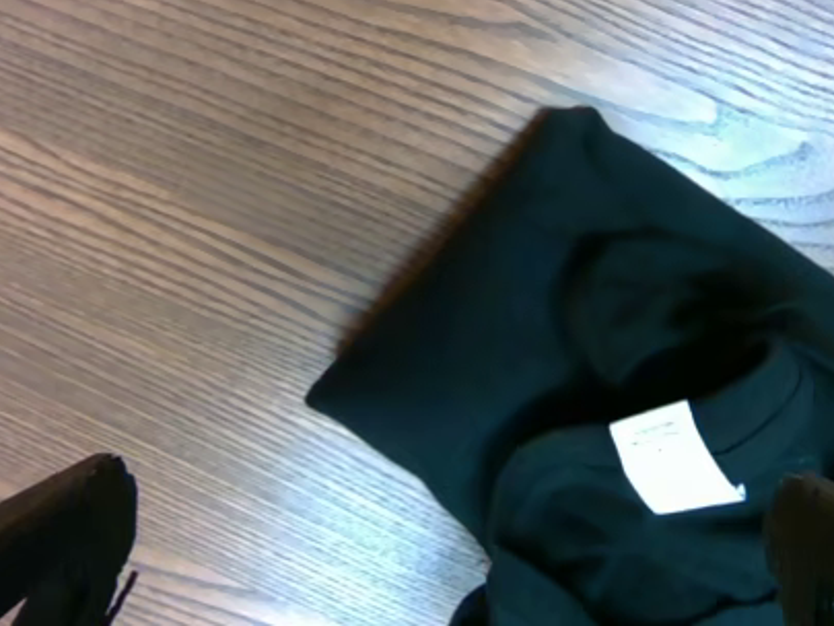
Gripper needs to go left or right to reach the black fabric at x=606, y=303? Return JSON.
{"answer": "right"}
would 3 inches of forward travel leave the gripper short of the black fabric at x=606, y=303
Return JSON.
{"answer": true}
